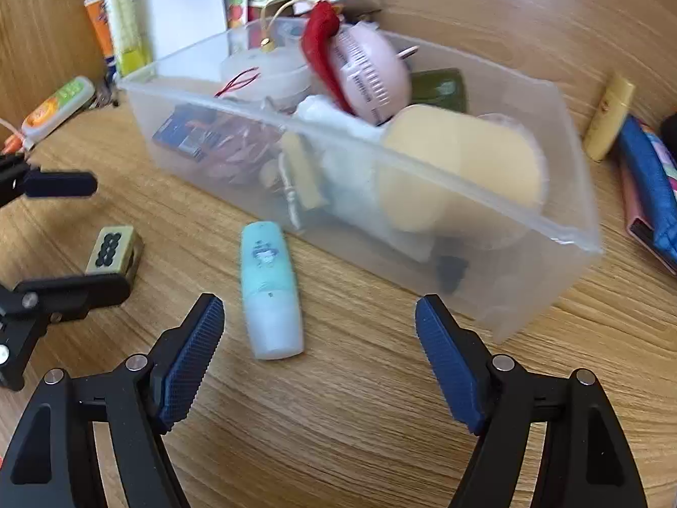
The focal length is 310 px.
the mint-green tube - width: 26 millimetres
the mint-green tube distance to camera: 132 millimetres
